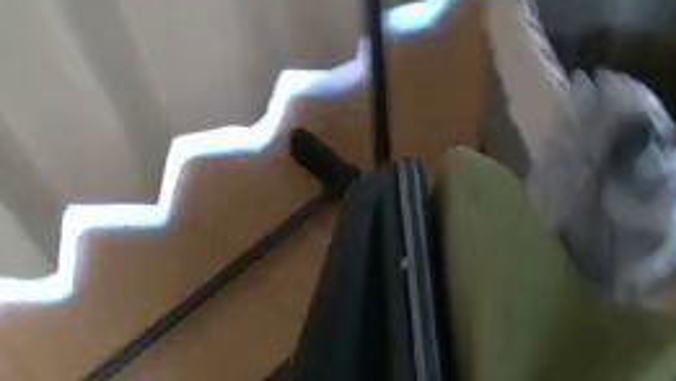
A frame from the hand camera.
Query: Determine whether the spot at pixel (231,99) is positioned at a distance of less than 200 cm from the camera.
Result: yep
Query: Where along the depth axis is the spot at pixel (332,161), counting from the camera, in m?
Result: Maybe 1.202 m.
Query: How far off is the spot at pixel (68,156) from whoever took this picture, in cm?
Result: Approximately 104.6 cm.
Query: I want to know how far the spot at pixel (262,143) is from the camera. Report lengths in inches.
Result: 49.5 in.
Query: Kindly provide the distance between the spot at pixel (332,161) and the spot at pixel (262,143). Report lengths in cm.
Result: approx 12.1 cm
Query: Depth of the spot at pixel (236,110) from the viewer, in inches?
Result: 46.6 in from the camera.
